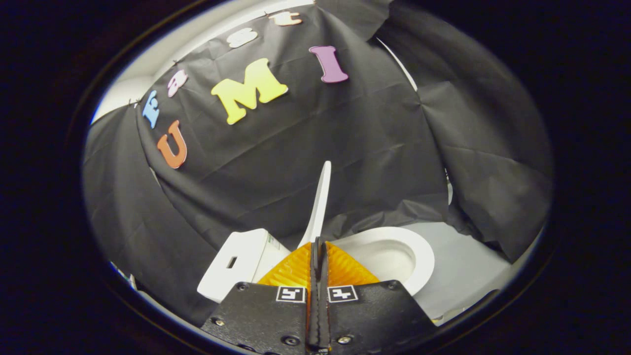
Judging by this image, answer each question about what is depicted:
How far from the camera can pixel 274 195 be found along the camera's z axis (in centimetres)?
100.1

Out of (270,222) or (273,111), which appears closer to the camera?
(273,111)

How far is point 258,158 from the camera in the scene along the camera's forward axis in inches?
34.80

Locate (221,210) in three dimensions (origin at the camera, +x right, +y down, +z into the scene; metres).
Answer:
(-0.754, 0.266, 1.021)

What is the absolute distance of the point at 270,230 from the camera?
44.28 inches

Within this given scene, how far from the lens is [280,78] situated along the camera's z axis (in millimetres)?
680

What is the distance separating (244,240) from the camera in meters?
0.467

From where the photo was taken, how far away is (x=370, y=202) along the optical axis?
3.520 ft

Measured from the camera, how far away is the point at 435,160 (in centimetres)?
78.9

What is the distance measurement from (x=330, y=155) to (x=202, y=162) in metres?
0.862

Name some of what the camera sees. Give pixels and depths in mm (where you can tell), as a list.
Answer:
- lid (320, 202)
- black cloth (305, 143): 870 mm

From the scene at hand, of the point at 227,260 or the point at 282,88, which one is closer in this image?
the point at 227,260

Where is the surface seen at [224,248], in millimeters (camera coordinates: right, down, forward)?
(-352, 288, 451)

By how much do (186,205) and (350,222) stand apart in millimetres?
1352

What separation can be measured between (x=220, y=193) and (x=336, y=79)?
44.29 inches

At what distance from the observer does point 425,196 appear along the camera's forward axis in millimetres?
956

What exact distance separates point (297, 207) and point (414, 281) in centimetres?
89.1

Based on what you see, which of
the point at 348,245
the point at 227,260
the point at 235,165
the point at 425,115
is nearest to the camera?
the point at 227,260
